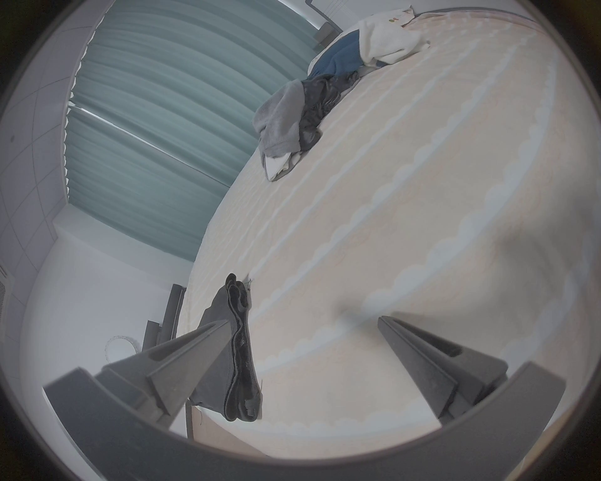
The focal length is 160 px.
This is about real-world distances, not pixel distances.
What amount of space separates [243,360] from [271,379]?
0.060 meters

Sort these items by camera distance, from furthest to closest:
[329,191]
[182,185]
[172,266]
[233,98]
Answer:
[172,266] > [182,185] > [233,98] > [329,191]

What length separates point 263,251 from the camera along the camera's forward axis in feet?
0.929

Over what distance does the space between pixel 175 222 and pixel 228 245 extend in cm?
201.1

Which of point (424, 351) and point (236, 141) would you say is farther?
point (236, 141)

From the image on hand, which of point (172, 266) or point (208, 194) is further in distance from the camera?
point (172, 266)

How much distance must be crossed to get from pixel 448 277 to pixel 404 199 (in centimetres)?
7.2

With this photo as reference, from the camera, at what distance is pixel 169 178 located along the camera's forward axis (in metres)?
1.436

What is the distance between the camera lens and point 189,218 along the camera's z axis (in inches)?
73.41

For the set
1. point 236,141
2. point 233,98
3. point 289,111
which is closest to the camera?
point 289,111

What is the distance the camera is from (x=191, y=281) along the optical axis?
93.9cm

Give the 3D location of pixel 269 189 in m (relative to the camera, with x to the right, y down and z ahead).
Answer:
(-0.079, -0.128, 0.396)

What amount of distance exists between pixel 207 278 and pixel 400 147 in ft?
2.276

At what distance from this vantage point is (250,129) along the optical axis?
4.195 ft

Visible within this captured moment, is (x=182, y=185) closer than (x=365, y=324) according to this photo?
No

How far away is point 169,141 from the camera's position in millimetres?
1156

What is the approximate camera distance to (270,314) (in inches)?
7.83

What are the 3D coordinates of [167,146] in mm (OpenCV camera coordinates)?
(-1316, -939, 1183)

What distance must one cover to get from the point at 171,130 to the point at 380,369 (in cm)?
197.5

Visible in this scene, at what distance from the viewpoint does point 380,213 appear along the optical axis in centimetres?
13.5

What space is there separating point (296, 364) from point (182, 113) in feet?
6.128

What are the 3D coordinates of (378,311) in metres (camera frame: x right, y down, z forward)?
(0.056, 0.051, 0.104)

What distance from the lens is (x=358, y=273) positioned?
0.130m
